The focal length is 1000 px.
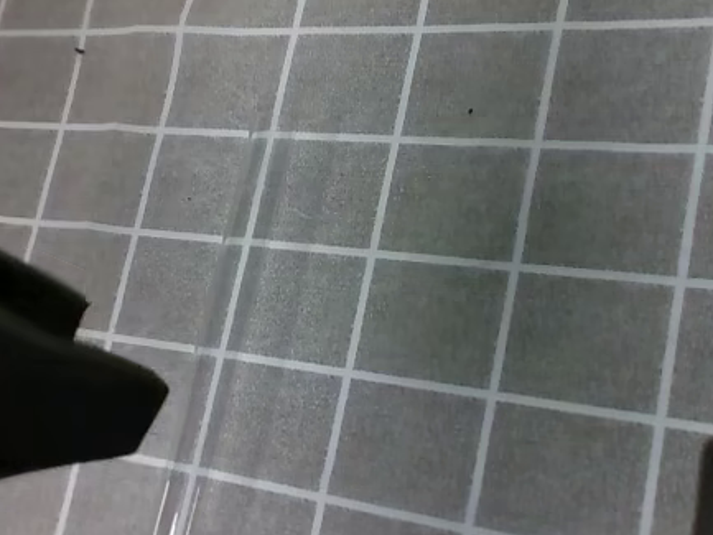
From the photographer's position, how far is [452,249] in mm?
305

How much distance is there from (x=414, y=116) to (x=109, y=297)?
4.95 inches

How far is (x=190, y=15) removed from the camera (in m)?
0.376

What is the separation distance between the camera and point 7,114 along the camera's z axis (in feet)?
1.325

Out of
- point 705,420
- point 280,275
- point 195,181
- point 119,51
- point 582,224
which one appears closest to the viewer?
point 705,420

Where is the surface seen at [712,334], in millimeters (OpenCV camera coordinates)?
(95, 18, 264)

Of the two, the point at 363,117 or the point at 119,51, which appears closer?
the point at 363,117

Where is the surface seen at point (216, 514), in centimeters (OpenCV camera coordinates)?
(-4.4, 7.7, 31.3)

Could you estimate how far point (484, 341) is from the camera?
292 millimetres

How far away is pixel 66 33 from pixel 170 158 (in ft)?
0.265

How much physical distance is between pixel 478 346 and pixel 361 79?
0.102 metres

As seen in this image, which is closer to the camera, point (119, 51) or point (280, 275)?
point (280, 275)

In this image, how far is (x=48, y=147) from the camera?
0.389 metres

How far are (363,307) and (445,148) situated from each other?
56 millimetres

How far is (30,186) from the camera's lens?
1.272 ft

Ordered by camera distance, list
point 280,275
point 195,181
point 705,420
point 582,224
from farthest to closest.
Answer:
point 195,181 → point 280,275 → point 582,224 → point 705,420

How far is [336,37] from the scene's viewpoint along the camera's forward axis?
345mm

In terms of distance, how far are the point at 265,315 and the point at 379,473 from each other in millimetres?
67

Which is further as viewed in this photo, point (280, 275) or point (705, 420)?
point (280, 275)

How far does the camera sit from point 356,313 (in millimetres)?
313

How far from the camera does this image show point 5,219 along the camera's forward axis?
388mm

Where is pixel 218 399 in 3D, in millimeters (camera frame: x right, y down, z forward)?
(-45, 43, 325)

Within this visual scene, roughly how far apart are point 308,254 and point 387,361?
4.7 cm
